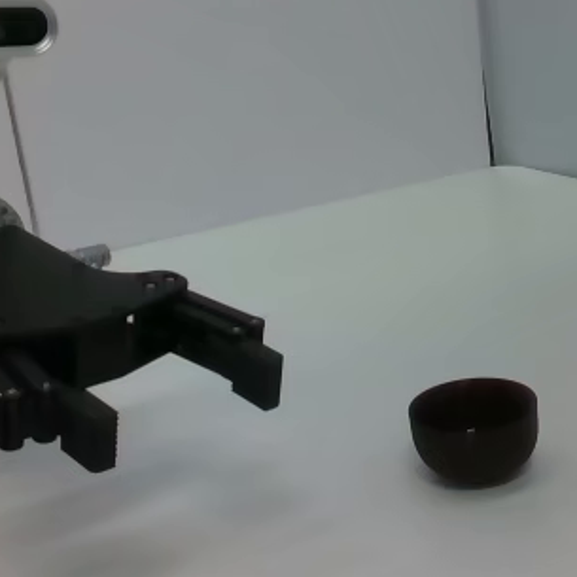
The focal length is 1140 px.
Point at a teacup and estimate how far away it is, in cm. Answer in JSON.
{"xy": [473, 428], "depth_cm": 47.2}
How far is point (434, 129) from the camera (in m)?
1.004
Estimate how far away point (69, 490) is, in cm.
48.7
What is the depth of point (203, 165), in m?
0.915
